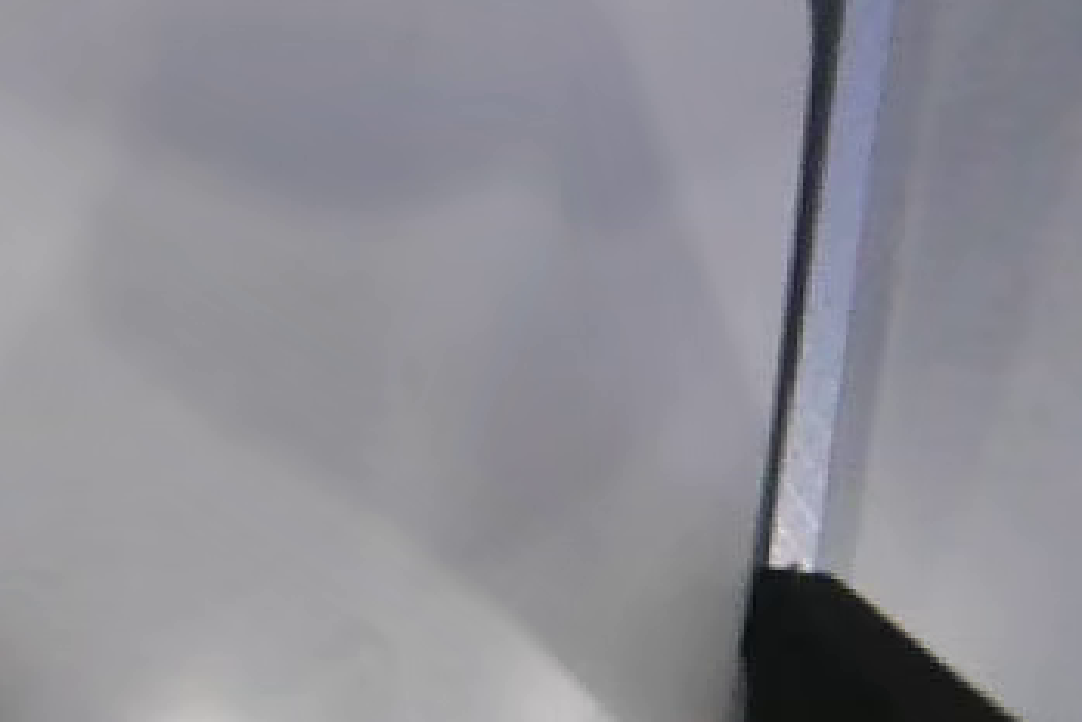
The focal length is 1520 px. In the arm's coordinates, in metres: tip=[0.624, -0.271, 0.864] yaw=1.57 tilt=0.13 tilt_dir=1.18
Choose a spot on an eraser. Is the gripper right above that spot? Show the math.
Eraser: at (345, 348)
Going straight down, the gripper lands at: (352, 671)
Error right in the image ≈ -0.002 m
Error up in the image ≈ 0.032 m
Image right, in the arm's axes = (cos(yaw), sin(yaw)) = (cos(1.57), sin(1.57)) = (0.001, 1.000)
Image up, in the arm's axes = (-sin(yaw), cos(yaw)) = (-1.000, 0.001)
Move = error right * image right + error up * image up = -0.002 * (0.001, 1.000) + 0.032 * (-1.000, 0.001) = (-0.032, -0.002) m
New position = tip + move = (0.624, -0.271) + (-0.032, -0.002) = (0.592, -0.273) m
Distance to move = sqrt((-0.032)^2 + (-0.002)^2) = 0.032 m
Lined up (within 0.02 m)? 0.032 >= 0.02, so no
